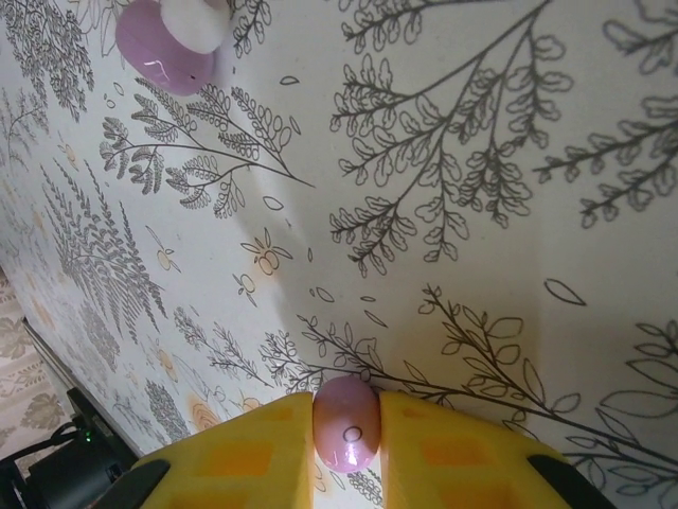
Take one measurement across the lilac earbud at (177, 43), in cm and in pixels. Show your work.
Physical span: about 2.0 cm
Opposite edges: (118, 25), (214, 55)
Span in the image = sqrt((214 - 118)^2 + (55 - 25)^2) = 101 px
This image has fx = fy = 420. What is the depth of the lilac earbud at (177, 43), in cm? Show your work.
Depth = focal length * physical span / span in the image = 420 * 2.0 / 101 = 8.3 cm
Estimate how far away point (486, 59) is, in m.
0.053
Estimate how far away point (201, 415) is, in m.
0.189
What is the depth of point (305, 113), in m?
0.077
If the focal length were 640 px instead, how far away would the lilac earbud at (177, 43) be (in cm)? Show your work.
Depth = focal length * physical span / span in the image = 640 * 2.0 / 101 = 12.7 cm
